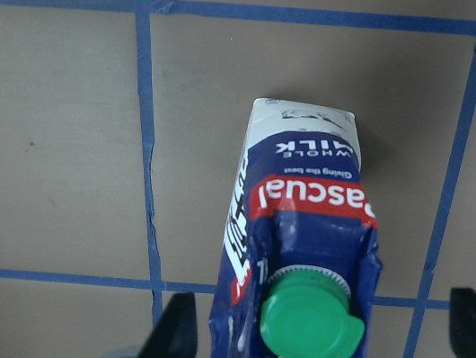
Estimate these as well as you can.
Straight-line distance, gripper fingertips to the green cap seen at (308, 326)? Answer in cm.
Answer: 2cm
